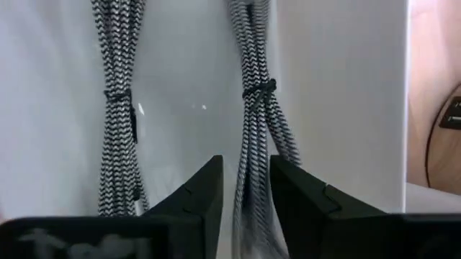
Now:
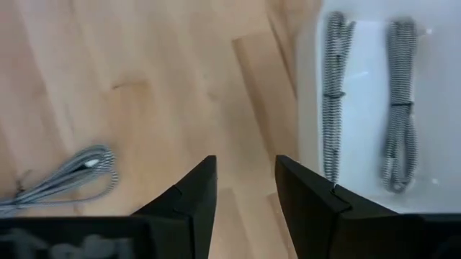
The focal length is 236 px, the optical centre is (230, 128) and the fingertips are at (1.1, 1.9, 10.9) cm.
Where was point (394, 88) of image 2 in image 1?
[247, 66]
